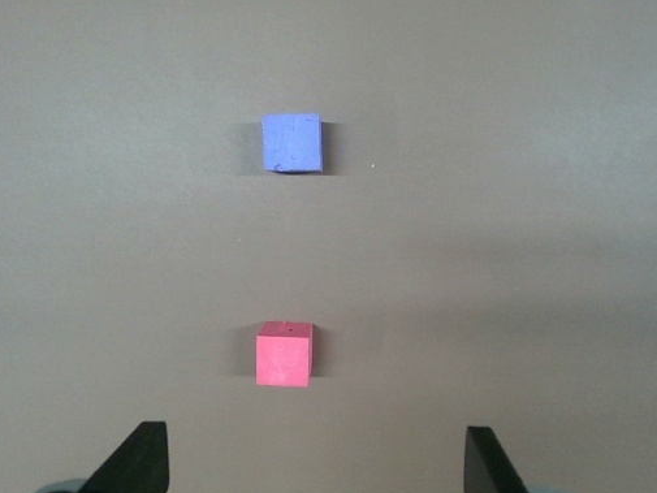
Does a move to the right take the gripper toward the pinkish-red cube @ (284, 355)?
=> No
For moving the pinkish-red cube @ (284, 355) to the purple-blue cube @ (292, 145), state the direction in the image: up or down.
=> Up
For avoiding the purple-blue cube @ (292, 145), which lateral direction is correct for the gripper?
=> Right
